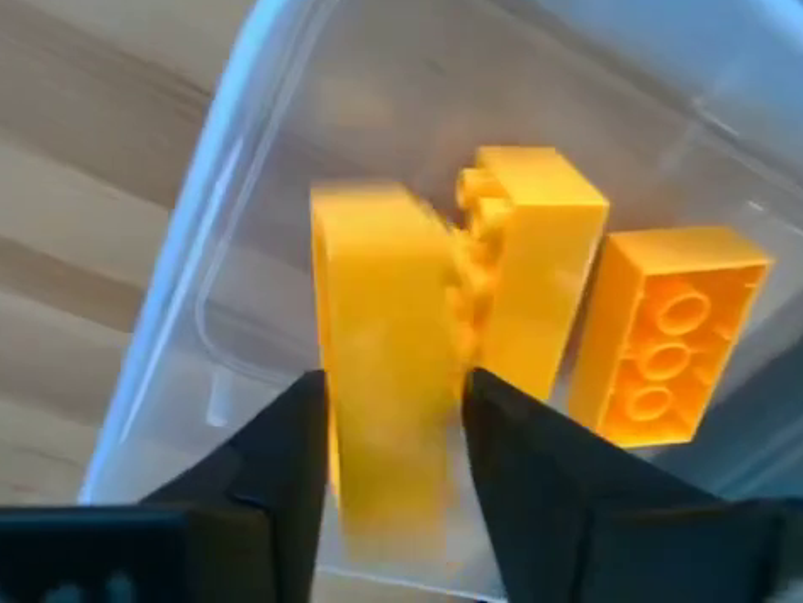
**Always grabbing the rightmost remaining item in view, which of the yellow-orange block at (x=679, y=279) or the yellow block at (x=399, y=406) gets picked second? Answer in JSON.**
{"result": "the yellow block"}

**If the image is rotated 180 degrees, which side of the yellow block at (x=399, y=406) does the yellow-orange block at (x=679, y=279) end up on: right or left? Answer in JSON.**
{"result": "left"}

